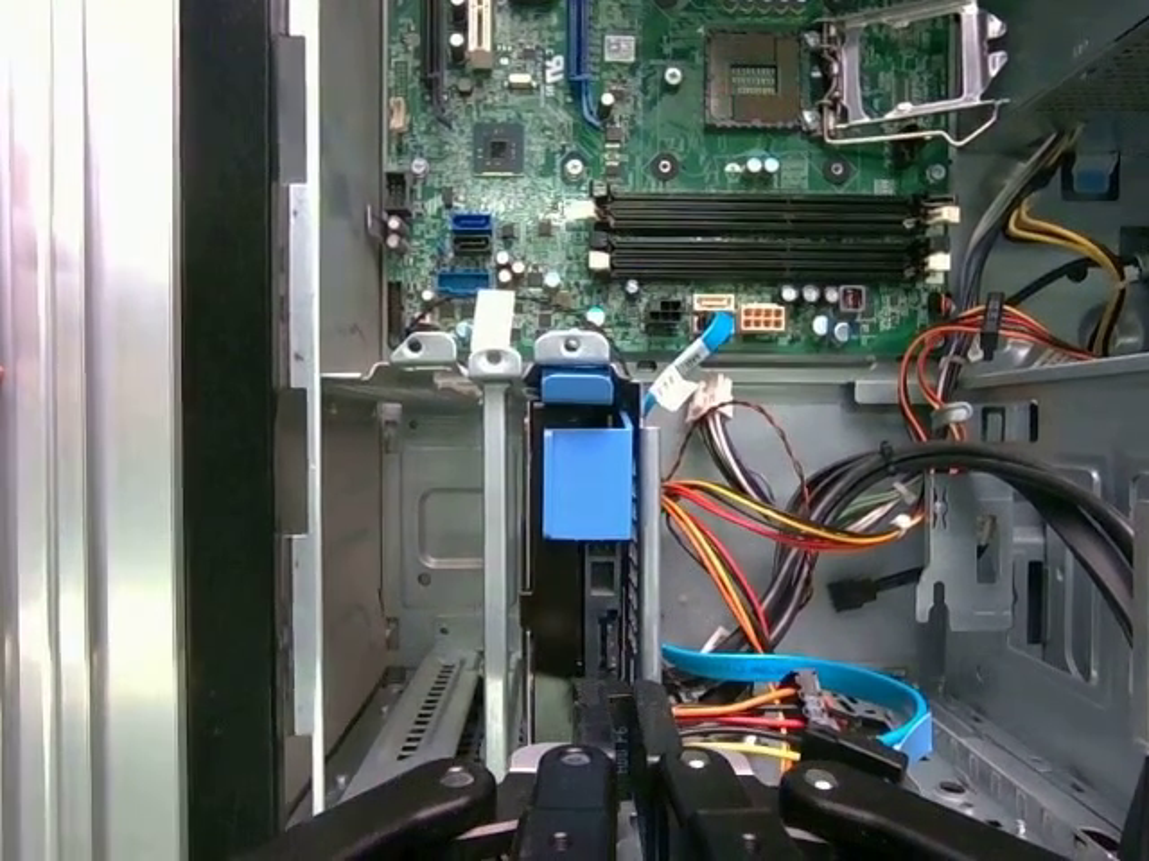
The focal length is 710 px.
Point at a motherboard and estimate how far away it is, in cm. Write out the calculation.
Pixel: (620, 162)
Edge pixels: (386, 178), (948, 178)
Apparent size = 948 - 386 = 562 px
Real size ≈ 24.4 cm
Distance = focal length * real size / apparent size = 710 * 24.4 / 562 = 30.8 cm
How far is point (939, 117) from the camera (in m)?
0.296
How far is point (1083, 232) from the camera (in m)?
0.322
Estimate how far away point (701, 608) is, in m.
0.321
